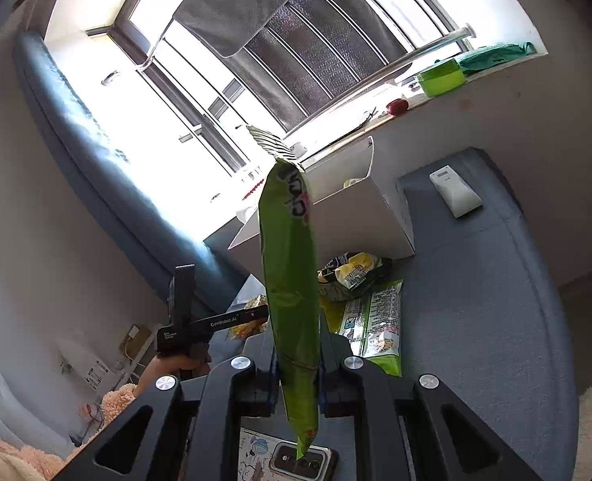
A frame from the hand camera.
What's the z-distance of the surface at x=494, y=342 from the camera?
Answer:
5.4 in, roughly.
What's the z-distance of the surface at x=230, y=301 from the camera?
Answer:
33.1 in, roughly.
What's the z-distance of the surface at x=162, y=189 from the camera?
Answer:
31.5 in, roughly.
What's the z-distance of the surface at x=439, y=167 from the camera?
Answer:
15.9 in, roughly.
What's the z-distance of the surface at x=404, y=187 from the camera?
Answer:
17.2 in, roughly.
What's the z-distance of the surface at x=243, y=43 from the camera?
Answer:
28.3 in, roughly.
